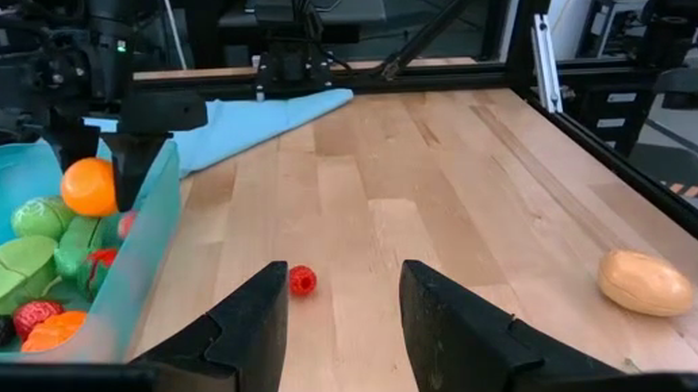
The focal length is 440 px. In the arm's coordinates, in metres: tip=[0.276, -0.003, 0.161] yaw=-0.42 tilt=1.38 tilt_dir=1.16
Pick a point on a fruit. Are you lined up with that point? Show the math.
Fruit: at (91, 188)
Spot straight below the gripper: below the image
Offset right in the image ≈ -0.189 m
Offset up in the image ≈ 0.224 m
Image right, in the arm's axes = (cos(yaw), sin(yaw)) = (cos(-0.42), sin(-0.42)) = (0.913, -0.408)
Image up, in the arm's axes = (-sin(yaw), cos(yaw)) = (0.408, 0.913)
Move = offset right × image right + offset up × image up = -0.189 × (0.913, -0.408) + 0.224 × (0.408, 0.913) = (-0.081, 0.282) m
New position = tip + move = (0.276, -0.003) + (-0.081, 0.282) = (0.195, 0.279) m
Length of the move = √((-0.081)² + 0.282²) = 0.293 m
Lined up (within 0.02 m)? 0.293 ≥ 0.02, so no
